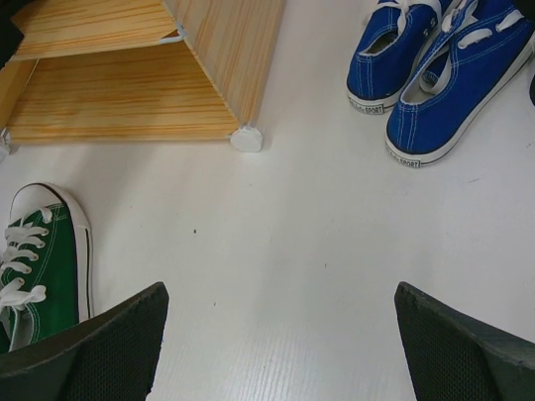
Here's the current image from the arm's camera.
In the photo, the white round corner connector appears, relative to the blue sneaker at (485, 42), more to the left.
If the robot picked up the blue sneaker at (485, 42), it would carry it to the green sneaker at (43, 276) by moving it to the left in the frame.
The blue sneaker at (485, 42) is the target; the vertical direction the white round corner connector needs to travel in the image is up.
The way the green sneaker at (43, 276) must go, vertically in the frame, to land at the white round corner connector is up.
